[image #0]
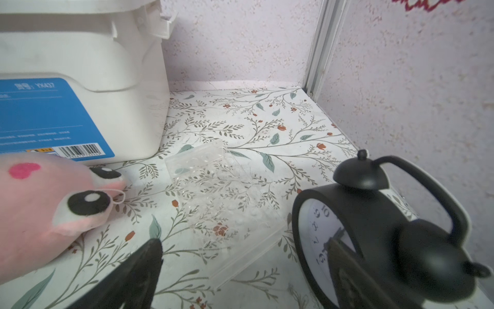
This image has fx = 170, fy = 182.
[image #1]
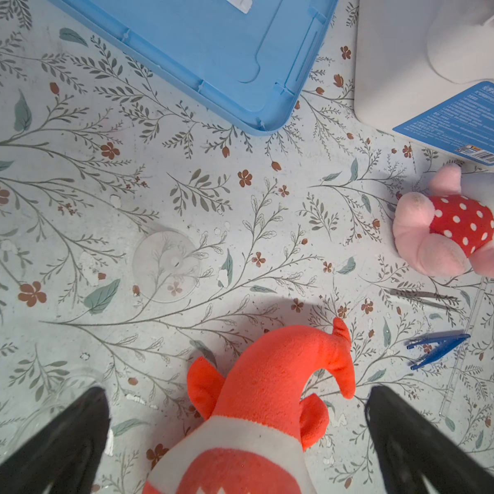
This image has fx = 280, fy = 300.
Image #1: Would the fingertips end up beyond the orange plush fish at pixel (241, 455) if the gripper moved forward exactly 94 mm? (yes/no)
Yes.
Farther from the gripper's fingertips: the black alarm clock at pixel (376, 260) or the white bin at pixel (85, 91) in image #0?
white bin
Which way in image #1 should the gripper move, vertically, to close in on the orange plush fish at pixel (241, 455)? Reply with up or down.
down
